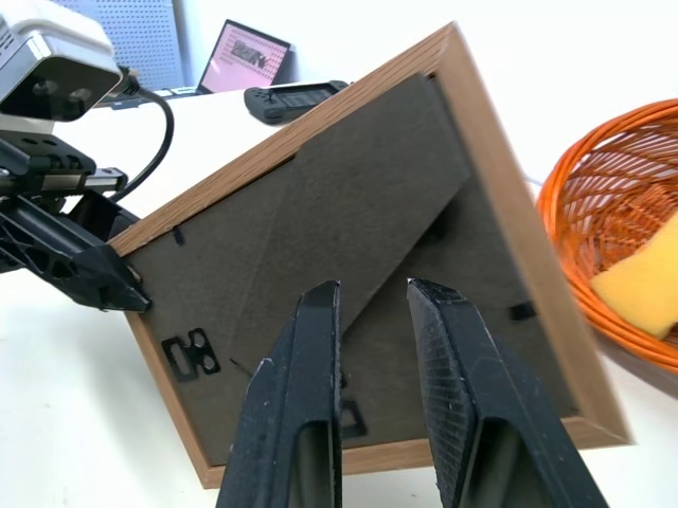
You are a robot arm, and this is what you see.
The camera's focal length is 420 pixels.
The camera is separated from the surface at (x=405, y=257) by 0.133 metres.
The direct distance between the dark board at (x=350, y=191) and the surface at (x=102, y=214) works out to 0.146 metres.
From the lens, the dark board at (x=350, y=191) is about 0.131 metres away.
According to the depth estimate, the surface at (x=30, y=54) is 0.154 metres from the camera.
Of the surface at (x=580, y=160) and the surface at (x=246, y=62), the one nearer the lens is the surface at (x=580, y=160).
